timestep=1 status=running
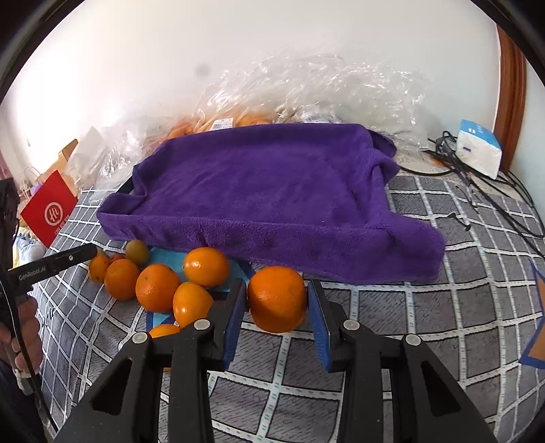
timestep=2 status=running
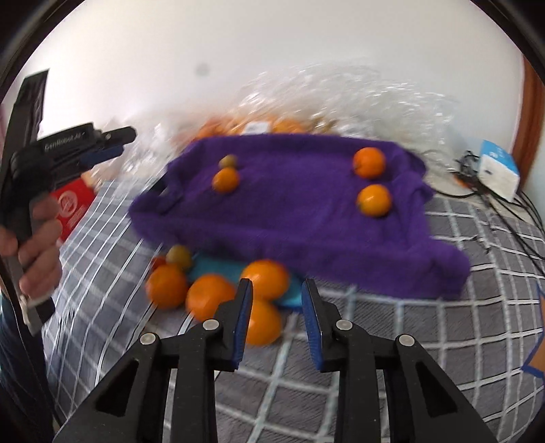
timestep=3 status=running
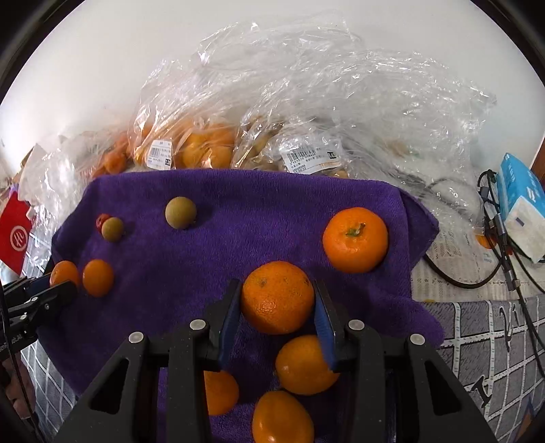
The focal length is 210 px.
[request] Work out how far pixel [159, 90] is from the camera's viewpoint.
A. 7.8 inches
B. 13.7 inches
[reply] A
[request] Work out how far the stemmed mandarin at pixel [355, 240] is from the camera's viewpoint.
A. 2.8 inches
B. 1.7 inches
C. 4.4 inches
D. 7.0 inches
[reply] C
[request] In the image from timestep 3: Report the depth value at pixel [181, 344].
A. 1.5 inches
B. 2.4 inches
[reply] B
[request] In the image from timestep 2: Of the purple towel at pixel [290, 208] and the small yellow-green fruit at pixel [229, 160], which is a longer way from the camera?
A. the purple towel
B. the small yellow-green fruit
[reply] B
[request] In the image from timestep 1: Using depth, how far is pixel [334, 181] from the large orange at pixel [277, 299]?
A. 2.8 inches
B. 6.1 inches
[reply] B
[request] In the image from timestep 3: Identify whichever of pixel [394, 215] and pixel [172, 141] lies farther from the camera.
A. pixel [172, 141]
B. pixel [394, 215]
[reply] A
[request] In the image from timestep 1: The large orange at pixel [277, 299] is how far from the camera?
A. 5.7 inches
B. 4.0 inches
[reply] B
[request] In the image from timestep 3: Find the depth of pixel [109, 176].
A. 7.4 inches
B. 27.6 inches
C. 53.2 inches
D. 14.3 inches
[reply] A
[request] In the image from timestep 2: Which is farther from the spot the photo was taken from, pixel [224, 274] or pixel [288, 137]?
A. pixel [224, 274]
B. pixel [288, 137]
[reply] B
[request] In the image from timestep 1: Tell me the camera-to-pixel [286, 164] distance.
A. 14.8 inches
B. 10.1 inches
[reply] B
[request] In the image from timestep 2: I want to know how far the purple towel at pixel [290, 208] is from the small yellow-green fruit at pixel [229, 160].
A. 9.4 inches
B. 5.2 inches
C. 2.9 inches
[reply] B
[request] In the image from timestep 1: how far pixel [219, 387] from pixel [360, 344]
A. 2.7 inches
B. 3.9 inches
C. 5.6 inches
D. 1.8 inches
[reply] B
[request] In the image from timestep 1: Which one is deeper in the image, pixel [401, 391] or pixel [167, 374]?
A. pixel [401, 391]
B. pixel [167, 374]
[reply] B
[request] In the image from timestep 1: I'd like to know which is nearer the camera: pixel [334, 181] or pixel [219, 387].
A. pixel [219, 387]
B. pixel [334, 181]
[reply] A
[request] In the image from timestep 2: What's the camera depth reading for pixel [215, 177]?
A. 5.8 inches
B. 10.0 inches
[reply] B
